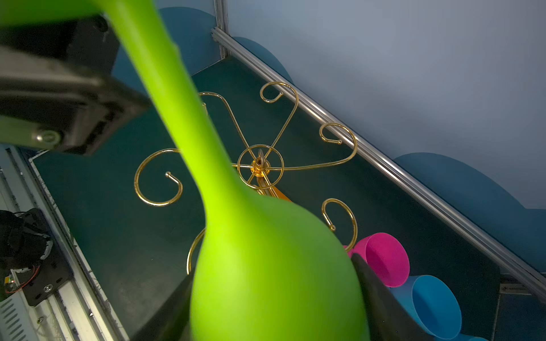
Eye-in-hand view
I'm trying to figure out if point (449, 22) or point (351, 44) is closer to the camera. Which? Answer: point (449, 22)
Next, the distance between point (415, 67) and point (449, 22). Answer: ~8.6 cm
Point (50, 237) vs point (259, 166), which is nearer the lens? Answer: point (259, 166)
What's the straight distance from point (333, 180) over to point (259, 166)? Answer: ~42.2 cm
In terms of distance from the camera, does point (415, 67) exceed point (333, 180)? Answer: no
What depth does the camera see point (395, 62) at? Answer: ~43.9 cm
Distance between point (351, 44) and point (50, 237) please Answer: ~83.1 cm
